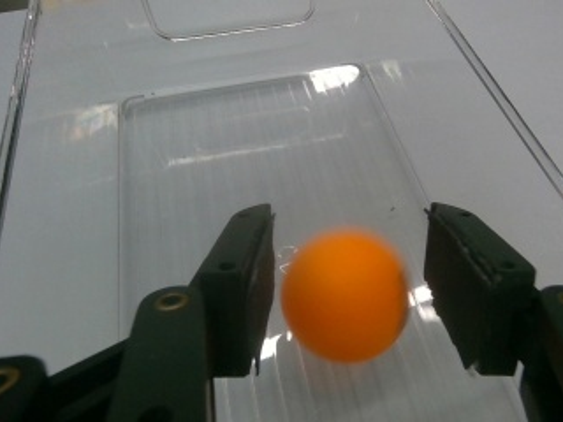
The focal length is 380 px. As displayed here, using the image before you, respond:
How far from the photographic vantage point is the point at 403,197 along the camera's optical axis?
0.648ft

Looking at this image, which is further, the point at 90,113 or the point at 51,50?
the point at 51,50

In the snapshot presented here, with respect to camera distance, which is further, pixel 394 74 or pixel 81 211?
pixel 394 74

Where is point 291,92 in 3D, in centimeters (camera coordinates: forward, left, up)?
(23.9, -0.7, 7.4)

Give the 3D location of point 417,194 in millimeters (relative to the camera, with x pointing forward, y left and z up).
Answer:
(197, -73, 9)

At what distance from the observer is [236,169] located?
8.33 inches

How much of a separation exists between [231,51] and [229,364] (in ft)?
0.753

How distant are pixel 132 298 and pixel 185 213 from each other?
4.7 centimetres

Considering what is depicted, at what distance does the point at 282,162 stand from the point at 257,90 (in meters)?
0.058

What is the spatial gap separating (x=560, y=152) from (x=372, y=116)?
4.37 inches

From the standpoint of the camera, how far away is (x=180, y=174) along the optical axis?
0.695 feet

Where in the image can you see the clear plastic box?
(206, 148)

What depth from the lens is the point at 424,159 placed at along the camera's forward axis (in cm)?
20.9

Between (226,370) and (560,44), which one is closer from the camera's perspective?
(226,370)

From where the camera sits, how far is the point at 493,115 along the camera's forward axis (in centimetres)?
22.3

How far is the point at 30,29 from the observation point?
28.0 cm

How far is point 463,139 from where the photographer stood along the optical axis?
214 millimetres

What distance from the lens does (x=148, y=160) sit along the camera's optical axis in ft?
0.712
